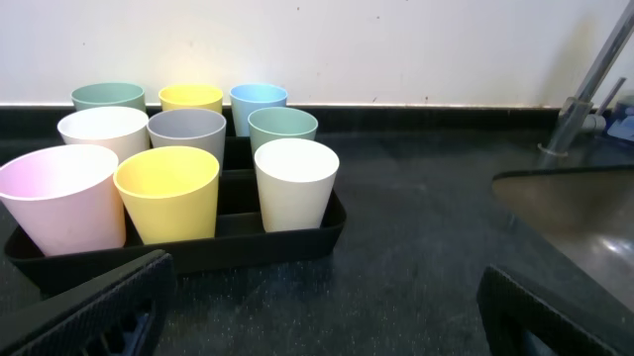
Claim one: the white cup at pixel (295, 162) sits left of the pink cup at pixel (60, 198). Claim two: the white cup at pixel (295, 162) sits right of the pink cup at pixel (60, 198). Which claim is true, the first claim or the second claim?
the second claim

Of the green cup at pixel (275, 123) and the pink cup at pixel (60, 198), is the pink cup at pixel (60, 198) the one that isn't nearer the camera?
no

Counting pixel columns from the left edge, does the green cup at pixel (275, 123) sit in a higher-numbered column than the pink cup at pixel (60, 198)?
yes

